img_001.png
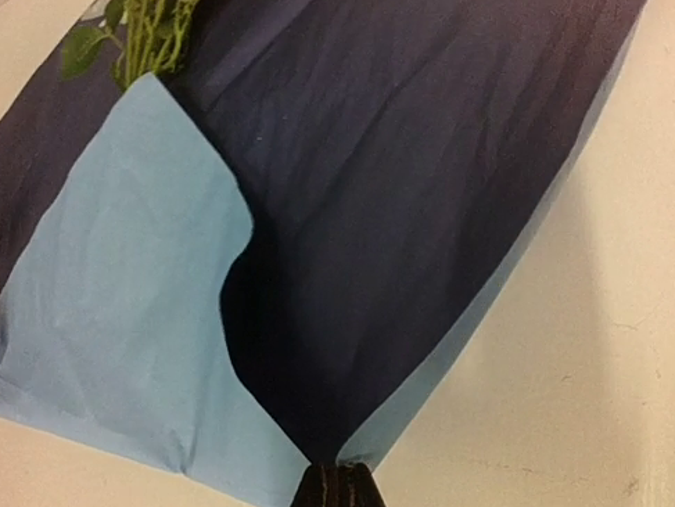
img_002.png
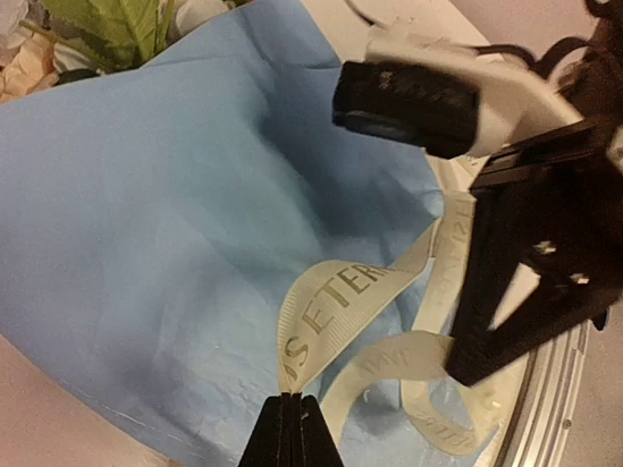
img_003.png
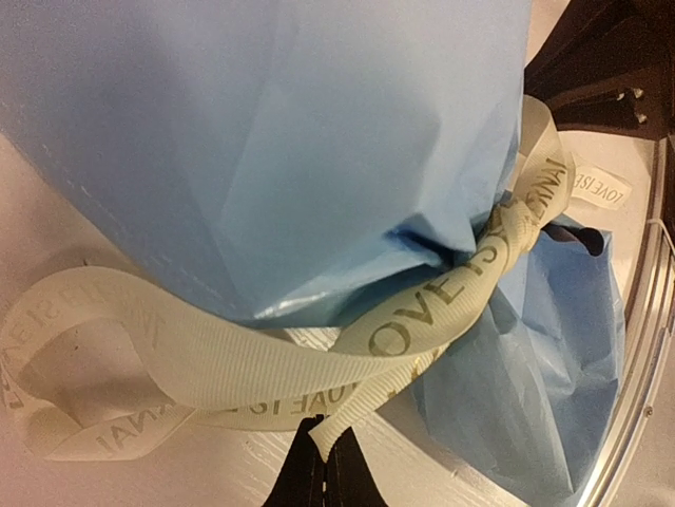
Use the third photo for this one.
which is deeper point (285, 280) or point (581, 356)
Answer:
point (581, 356)
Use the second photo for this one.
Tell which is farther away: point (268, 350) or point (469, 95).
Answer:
point (268, 350)
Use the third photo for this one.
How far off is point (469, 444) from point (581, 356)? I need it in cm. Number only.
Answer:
6.8
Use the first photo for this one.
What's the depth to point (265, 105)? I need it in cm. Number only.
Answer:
26.9
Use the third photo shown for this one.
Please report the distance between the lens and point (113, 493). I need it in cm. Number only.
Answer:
10.0
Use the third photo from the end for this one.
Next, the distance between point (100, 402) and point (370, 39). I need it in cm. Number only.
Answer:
26.0
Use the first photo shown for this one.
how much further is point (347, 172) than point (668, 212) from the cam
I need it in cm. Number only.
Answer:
6.0
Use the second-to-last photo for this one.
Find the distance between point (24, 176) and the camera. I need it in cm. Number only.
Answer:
10.5
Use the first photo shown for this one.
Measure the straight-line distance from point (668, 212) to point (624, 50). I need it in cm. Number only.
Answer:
9.4
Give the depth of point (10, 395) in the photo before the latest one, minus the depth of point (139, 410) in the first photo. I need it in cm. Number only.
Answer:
-9.0
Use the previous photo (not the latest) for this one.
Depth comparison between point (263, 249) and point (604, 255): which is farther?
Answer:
point (263, 249)
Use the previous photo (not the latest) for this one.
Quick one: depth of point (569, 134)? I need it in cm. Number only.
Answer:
10.8
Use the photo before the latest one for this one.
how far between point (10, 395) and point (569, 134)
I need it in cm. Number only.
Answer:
26.1
